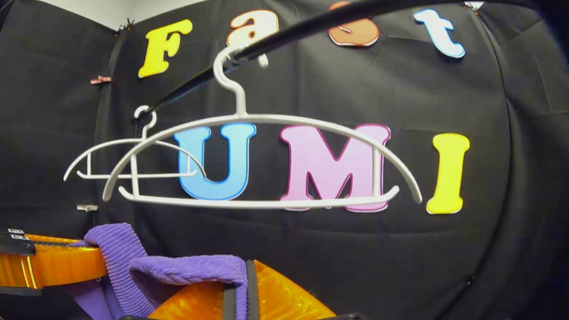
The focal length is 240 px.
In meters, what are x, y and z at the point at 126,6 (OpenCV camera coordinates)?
(-0.910, -1.102, 0.879)

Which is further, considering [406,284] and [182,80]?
[182,80]

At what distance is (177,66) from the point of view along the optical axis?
816mm

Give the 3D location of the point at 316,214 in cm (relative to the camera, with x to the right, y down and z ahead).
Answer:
(10.5, 19.5, 72.2)

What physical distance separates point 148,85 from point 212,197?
0.618m

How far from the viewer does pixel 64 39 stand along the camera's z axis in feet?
2.036

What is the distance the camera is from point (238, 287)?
99mm

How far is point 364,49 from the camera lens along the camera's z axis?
0.715 m

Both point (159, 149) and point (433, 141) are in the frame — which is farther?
point (159, 149)

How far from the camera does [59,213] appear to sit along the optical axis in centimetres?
62.4

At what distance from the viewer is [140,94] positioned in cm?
83.5

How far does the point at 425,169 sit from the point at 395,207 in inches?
6.90

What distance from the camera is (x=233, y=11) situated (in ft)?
2.597

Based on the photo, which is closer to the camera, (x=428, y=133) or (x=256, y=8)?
(x=428, y=133)

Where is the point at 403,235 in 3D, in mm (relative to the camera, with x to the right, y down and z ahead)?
(412, 281, 673)

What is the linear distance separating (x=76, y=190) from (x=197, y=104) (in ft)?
2.433

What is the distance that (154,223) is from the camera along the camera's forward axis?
81.6 cm

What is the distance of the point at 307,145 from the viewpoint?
0.747m

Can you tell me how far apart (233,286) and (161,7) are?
139.4 cm

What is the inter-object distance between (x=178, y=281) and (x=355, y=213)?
67.6cm
